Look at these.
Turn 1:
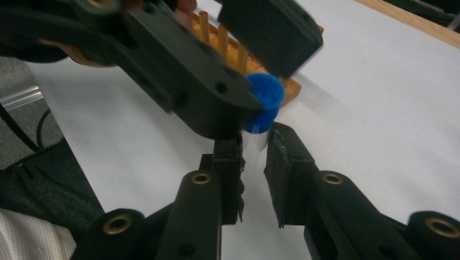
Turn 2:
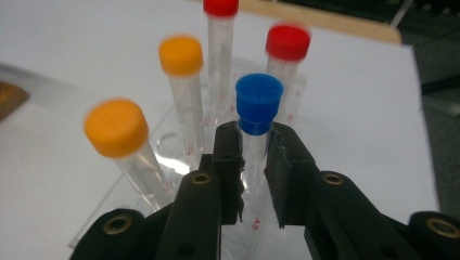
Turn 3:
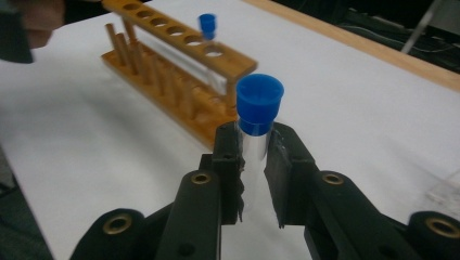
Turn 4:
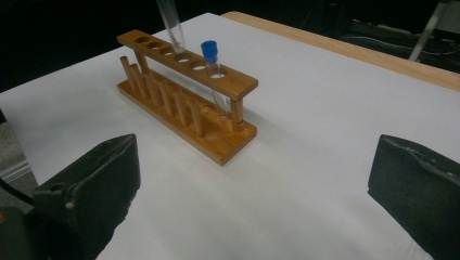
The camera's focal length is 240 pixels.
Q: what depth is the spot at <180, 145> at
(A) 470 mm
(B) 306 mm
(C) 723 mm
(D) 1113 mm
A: B
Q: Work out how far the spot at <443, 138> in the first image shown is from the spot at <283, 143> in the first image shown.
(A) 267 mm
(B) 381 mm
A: A
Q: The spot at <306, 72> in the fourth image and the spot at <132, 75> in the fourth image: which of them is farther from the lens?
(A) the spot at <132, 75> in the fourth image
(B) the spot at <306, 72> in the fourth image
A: B
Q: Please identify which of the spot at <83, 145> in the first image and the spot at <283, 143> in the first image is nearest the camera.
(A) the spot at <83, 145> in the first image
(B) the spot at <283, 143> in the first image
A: B
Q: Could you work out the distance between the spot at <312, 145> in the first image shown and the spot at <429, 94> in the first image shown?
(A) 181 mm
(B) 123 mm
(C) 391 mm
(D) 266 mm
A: A
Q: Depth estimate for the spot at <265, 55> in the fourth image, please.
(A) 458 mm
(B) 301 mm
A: A
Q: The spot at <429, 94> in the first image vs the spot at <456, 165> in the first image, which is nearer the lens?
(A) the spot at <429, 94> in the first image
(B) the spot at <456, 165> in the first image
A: B
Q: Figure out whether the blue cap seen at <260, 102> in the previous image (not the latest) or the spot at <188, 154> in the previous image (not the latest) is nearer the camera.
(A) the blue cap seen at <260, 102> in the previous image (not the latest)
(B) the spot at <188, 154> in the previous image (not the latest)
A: A
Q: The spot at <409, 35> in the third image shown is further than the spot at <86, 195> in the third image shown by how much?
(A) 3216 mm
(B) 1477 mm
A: B
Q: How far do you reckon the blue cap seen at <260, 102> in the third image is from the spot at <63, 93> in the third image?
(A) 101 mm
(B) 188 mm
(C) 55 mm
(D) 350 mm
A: D
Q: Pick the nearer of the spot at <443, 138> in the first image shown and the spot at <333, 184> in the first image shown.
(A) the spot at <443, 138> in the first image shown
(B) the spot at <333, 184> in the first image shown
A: B
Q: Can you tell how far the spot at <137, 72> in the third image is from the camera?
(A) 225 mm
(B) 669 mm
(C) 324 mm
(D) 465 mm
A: C
